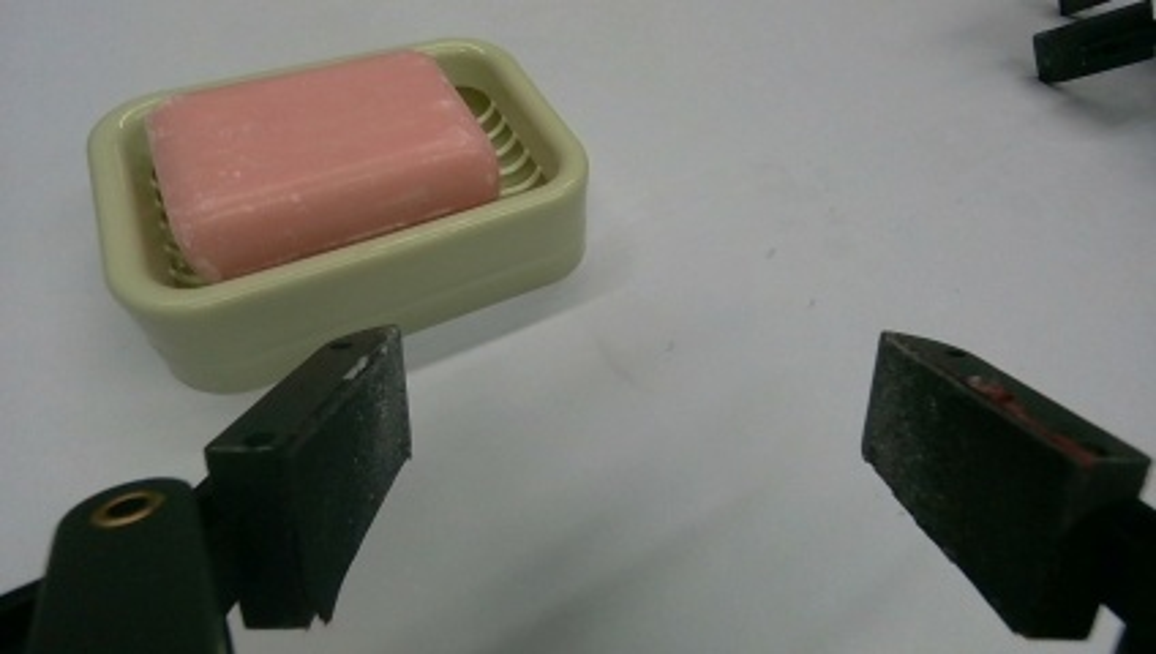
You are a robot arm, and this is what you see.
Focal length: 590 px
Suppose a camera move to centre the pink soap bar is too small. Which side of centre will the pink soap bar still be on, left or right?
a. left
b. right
a
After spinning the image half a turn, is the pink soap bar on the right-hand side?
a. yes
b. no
a
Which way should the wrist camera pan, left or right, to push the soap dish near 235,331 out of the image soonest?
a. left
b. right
b
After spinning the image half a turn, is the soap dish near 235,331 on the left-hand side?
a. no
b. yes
a
